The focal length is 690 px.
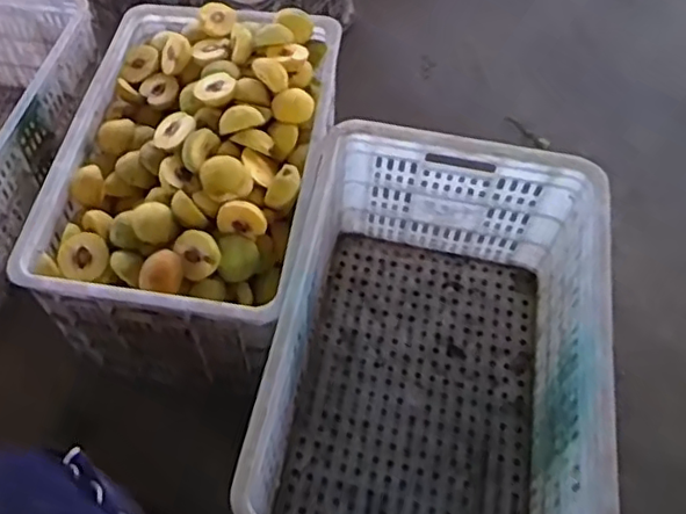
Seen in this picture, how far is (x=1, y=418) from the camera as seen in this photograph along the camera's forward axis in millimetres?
1006

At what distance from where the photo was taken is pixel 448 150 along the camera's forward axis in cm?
94.2

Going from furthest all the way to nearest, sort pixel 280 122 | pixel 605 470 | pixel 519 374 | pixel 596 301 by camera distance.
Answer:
pixel 519 374 > pixel 280 122 > pixel 596 301 > pixel 605 470

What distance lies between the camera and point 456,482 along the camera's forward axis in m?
0.974

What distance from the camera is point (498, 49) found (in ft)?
4.827

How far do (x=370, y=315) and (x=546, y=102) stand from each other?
1.939ft

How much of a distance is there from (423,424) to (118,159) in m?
0.554

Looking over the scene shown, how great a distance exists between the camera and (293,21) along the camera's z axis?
3.416 ft

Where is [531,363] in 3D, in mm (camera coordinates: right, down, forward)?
(256, 142, 1045)

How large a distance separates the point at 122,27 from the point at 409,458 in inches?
30.20

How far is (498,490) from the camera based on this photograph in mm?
970

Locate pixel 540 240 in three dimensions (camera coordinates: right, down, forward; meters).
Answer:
(0.274, -0.029, 1.036)

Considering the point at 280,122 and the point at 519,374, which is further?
the point at 519,374

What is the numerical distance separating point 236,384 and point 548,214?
19.35 inches

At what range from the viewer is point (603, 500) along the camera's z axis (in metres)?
0.728

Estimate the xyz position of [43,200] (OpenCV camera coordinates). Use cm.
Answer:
(-39.5, -7.4, 86.9)

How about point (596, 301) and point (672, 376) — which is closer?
point (596, 301)

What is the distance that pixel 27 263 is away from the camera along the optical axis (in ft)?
2.725

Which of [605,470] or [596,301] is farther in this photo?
[596,301]

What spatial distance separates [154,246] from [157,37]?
0.382 meters

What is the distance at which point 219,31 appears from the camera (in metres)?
1.011

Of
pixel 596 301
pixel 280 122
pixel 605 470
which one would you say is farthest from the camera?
pixel 280 122

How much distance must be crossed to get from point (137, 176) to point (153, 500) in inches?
17.40
